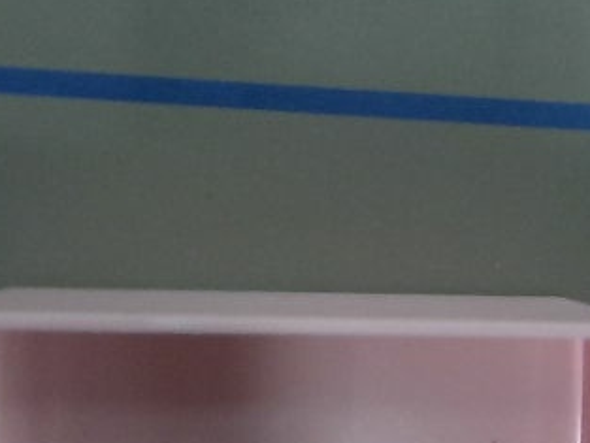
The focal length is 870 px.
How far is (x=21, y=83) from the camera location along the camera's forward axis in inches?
13.00

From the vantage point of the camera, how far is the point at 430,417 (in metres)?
0.331

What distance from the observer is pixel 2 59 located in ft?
1.082

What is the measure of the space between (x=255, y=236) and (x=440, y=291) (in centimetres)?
7.3

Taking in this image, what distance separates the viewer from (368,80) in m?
0.325

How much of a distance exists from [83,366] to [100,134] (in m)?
0.086

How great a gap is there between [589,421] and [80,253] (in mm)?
200

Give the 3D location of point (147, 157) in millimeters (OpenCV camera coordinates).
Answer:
(-55, -24, 330)

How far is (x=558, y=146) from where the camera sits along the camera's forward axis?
32.3 centimetres

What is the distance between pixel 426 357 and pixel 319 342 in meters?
0.041

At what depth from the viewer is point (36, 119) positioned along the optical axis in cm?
33.1

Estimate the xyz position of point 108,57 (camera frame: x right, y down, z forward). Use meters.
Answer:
(-0.069, -0.061, 0.328)

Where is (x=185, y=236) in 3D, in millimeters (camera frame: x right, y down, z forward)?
(-41, 5, 332)

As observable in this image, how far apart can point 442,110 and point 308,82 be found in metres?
0.052

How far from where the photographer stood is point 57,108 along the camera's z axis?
13.01 inches

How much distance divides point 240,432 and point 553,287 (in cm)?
13.0

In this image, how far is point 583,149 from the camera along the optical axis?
323 mm

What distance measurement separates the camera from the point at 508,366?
0.329 m
